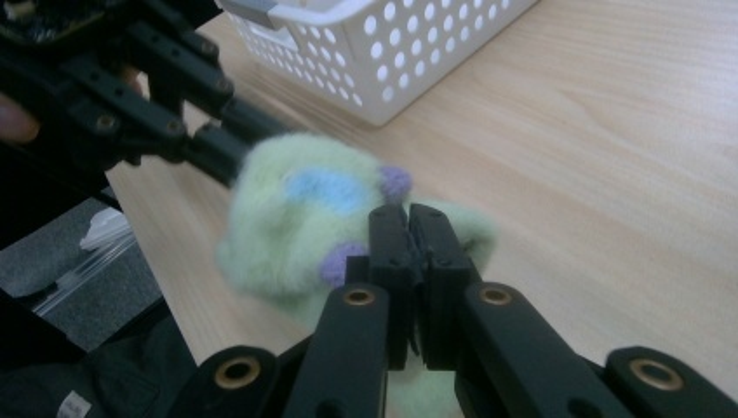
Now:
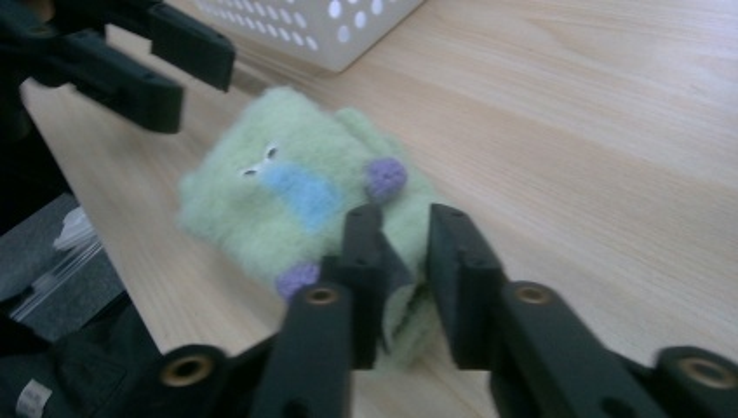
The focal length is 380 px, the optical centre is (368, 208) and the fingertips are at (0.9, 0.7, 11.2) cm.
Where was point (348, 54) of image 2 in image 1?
[390, 110]
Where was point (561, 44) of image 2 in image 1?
[593, 119]
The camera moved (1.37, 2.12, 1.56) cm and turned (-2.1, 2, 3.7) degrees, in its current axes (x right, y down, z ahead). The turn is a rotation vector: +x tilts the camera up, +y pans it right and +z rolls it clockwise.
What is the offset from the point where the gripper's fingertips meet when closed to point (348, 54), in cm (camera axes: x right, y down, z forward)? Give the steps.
Match in image 1: (390, 110)
Lens distortion: small
Corrected for the turn = (390, 110) rotated by (2.1, -2, -3.7) degrees = (370, 94)
Parallax in y = 94 - 54 = 40 px
Pixels from centre = 94 - 208 = -114 px
Depth = (focal length * move down - pixels from centre * move ahead) / parallax = (380 * 2.12 - (-114) * 1.56) / 40 = (805.6 - (-177.84)) / 40 = 983.44 / 40 = 24.6 cm
Right of the camera = (x - centre x) * depth / focal length = (348 - 368) * 24.6 / 380 = -1.3 cm
Down from the camera = (y - centre y) * depth / focal length = (54 - 208) * 24.6 / 380 = -10.0 cm
Offset = (right, down, depth) - fingertips = (-1.3, -10.0, 24.6) - (0.9, 0.7, 11.2) = (-2.2, -10.7, 13.4) cm
Is that point where the fingertips would close? no
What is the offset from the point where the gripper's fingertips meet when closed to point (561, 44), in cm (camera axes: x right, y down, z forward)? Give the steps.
Match in image 1: (593, 119)
Lens distortion: small
Corrected for the turn = (593, 119) rotated by (2.1, -2, -3.7) degrees = (571, 92)
Parallax in y = 92 - 44 = 48 px
Pixels from centre = 92 - 208 = -116 px
Depth = (focal length * move down - pixels from centre * move ahead) / parallax = (380 * 2.12 - (-116) * 1.56) / 48 = (805.6 - (-180.96)) / 48 = 986.56 / 48 = 20.6 cm
Right of the camera ≈ 10.6 cm
Down from the camera ≈ -9.0 cm
Offset = (right, down, depth) - fingertips = (10.6, -9.0, 20.6) - (0.9, 0.7, 11.2) = (9.7, -9.7, 9.4) cm
Is that point where the fingertips would close? no
